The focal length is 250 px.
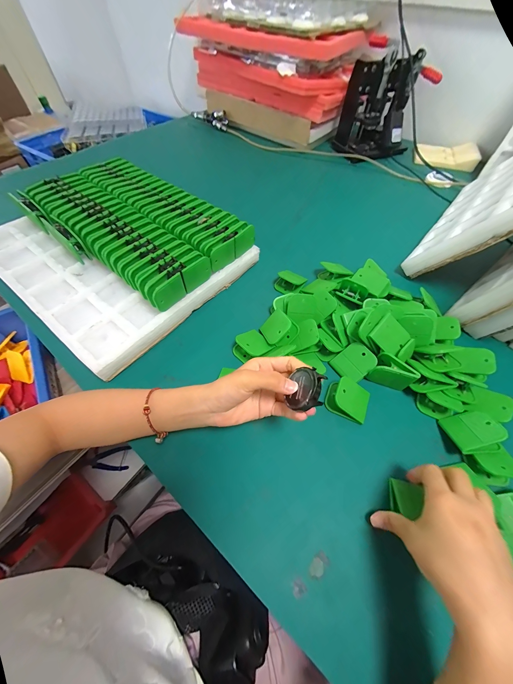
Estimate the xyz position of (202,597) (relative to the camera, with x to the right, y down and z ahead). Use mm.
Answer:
(-68, 325, 317)

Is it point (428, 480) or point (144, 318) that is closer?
point (428, 480)

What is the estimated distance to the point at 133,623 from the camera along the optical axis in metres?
0.27

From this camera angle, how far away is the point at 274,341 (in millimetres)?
377

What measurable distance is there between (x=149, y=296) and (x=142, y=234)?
0.448 feet

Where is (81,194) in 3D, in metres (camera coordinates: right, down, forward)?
(-0.339, -0.286, 0.483)

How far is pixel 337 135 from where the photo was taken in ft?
2.61

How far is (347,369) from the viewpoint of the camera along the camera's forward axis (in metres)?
0.37

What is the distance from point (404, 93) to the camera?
2.280 ft

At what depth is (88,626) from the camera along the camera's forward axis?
238 mm

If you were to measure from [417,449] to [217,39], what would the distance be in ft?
3.79

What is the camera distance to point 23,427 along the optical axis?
0.858 ft

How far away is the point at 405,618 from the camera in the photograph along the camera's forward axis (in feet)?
0.77

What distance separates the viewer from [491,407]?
1.091 feet

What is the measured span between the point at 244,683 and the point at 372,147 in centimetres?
118.6

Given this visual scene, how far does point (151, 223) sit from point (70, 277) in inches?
6.59

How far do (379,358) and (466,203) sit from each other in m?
0.44

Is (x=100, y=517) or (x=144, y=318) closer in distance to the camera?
(x=144, y=318)

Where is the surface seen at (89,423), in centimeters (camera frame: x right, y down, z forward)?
(-18.6, 9.0, 27.7)

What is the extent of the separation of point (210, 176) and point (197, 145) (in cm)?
10.0

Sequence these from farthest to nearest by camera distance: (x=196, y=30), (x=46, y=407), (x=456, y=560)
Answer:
(x=196, y=30)
(x=46, y=407)
(x=456, y=560)

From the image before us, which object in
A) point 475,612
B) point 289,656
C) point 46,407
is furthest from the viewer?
point 289,656
